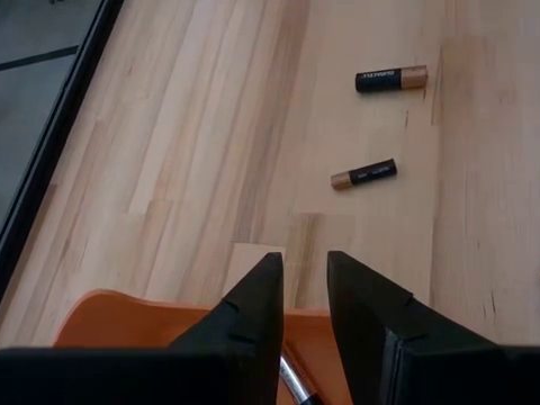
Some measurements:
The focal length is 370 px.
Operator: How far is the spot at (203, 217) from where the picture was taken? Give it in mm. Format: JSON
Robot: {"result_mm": 292}
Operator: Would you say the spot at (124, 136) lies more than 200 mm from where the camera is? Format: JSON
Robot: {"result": true}
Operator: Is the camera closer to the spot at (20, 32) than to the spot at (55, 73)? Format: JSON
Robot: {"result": false}
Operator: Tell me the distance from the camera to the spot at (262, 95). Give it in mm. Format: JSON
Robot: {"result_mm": 316}
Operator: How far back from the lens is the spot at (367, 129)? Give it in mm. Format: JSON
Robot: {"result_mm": 262}
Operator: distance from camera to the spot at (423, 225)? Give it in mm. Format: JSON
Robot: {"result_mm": 222}
